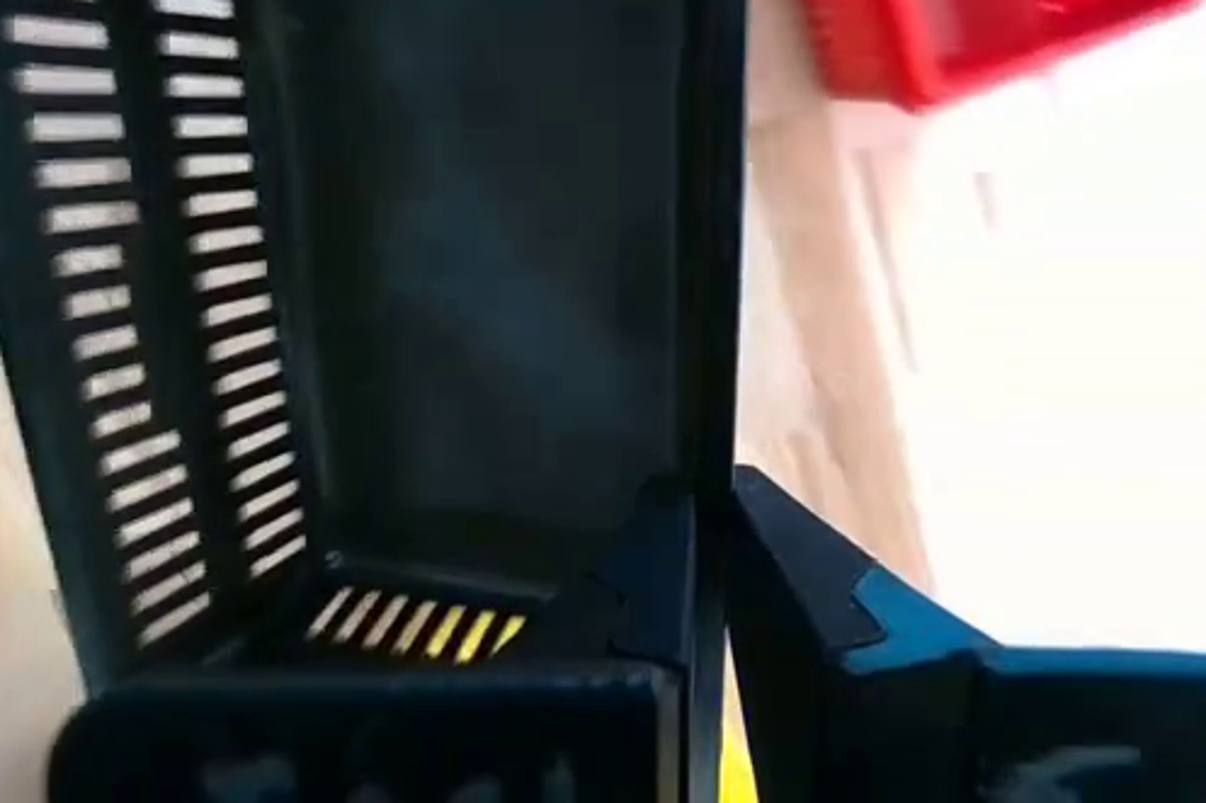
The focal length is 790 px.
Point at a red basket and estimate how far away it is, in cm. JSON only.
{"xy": [942, 6], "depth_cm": 30.6}
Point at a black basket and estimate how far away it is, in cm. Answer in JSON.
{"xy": [350, 151], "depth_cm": 15.1}
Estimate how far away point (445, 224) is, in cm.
15.2
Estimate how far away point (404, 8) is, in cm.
14.2
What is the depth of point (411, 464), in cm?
16.6
